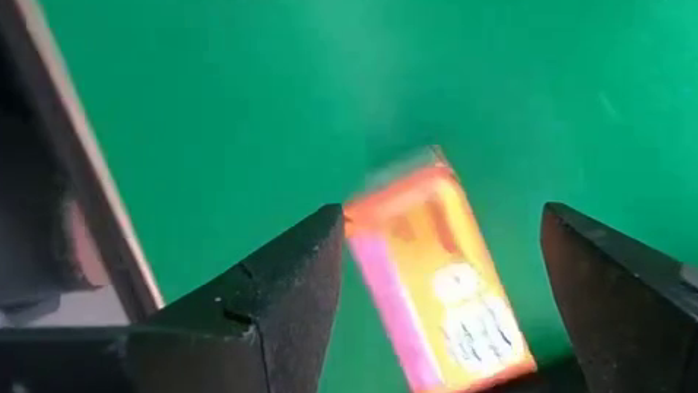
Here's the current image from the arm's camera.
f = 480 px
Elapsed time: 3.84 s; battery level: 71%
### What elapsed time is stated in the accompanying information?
The stated elapsed time is 3.84 s.

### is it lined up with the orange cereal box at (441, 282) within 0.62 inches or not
no

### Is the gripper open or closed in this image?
The gripper is open.

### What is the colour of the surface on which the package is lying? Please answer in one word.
Green

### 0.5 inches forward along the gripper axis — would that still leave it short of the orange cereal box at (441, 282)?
yes

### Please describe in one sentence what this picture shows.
The picture shows a brightly coloured rectangular package lying on a flat surface near the dark jaws of a gripper, with part of a dark-edged object at the left.

